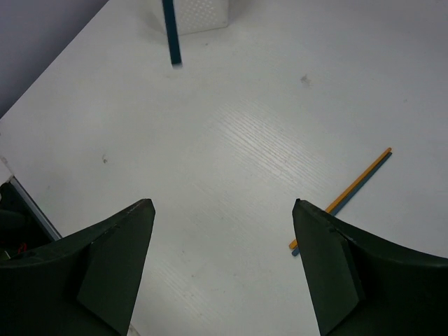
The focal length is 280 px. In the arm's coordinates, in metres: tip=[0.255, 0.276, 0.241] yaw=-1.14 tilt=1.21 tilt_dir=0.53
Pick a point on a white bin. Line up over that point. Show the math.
White bin: pixel (197, 15)
Spot straight below the gripper: (266, 240)
Error right in the image ≈ -0.095 m
Error up in the image ≈ 0.371 m
Image right, in the arm's axes = (cos(yaw), sin(yaw)) = (cos(-1.14), sin(-1.14)) = (0.418, -0.909)
Image up, in the arm's axes = (-sin(yaw), cos(yaw)) = (0.909, 0.418)
Move = error right * image right + error up * image up = -0.095 * (0.418, -0.909) + 0.371 * (0.909, 0.418) = (0.298, 0.241) m
Goal = tip + move = (0.255, 0.276) + (0.298, 0.241) = (0.553, 0.517) m
Distance to move = sqrt(0.298^2 + 0.241^2) = 0.383 m
Lined up before the move (within 0.02 m)? 0.383 >= 0.02, so no
